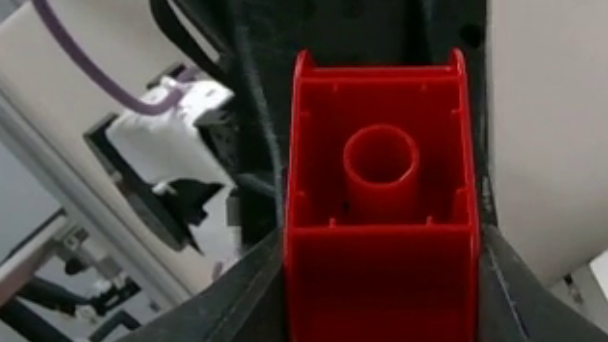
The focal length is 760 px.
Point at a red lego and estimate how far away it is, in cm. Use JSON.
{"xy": [383, 207], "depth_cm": 13.0}
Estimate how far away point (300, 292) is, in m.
0.129
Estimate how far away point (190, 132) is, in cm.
43.3
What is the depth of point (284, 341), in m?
0.124
